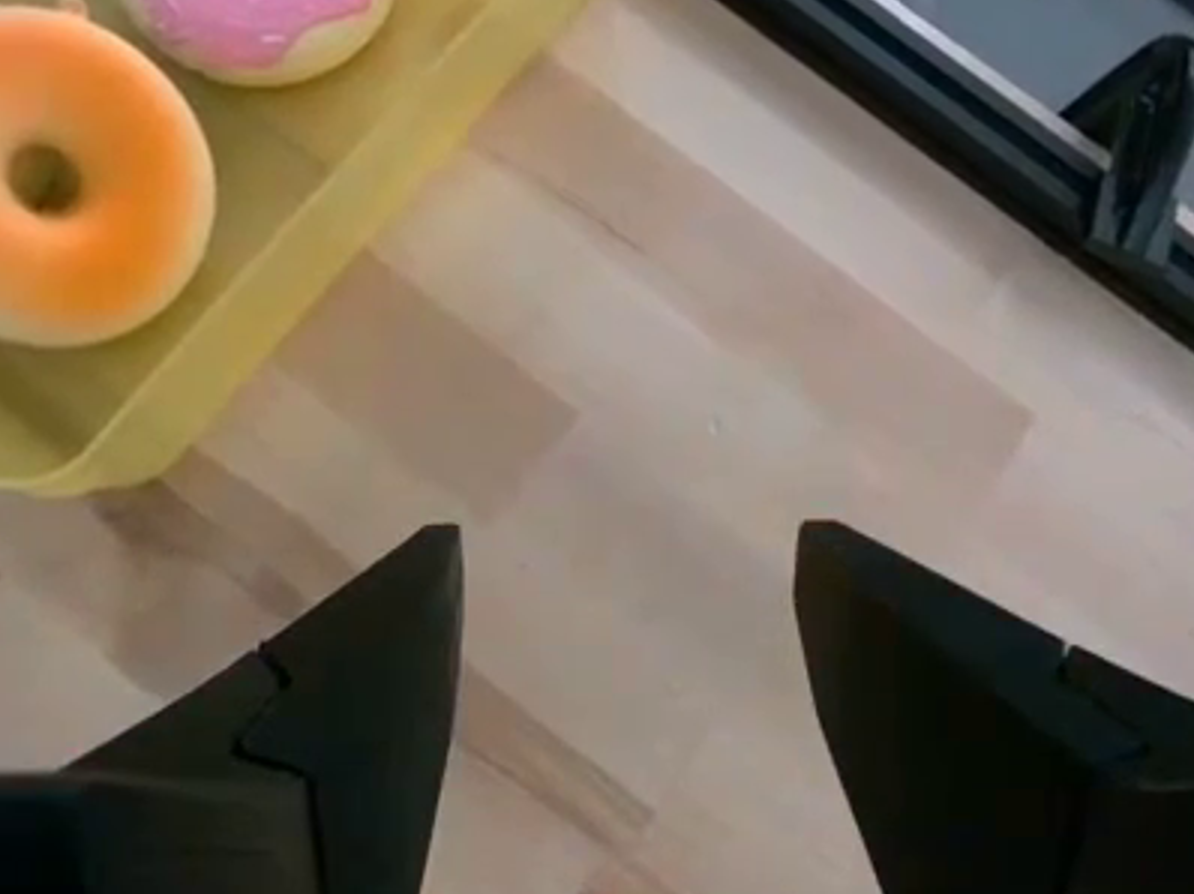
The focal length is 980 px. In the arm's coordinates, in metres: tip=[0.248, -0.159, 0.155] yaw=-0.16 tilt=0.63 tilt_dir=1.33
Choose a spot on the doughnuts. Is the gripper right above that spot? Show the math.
Doughnuts: pixel (40, 175)
Where the gripper would land: (566, 635)
Offset right in the image ≈ -0.135 m
Offset up in the image ≈ 0.111 m
Image right, in the arm's axes = (cos(yaw), sin(yaw)) = (cos(-0.16), sin(-0.16)) = (0.987, -0.159)
Image up, in the arm's axes = (-sin(yaw), cos(yaw)) = (0.159, 0.987)
Move = offset right · image right + offset up · image up = -0.135 · (0.987, -0.159) + 0.111 · (0.159, 0.987) = (-0.116, 0.131) m
Goal = tip + move = (0.248, -0.159) + (-0.116, 0.131) = (0.132, -0.028) m
Length of the move = √((-0.116)² + 0.131²) = 0.175 m
Lined up (within 0.02 m)? 0.175 ≥ 0.02, so no
